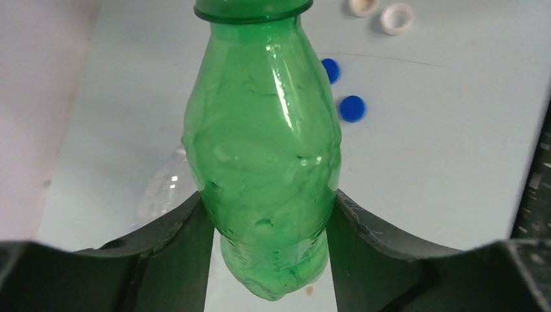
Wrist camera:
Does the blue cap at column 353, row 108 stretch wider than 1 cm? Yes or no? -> yes
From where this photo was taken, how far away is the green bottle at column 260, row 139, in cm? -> 8.3 cm
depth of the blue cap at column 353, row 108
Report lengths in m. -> 0.323 m
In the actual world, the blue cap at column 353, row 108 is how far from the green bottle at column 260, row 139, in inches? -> 10.3 in
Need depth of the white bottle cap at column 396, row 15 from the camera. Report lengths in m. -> 0.320 m
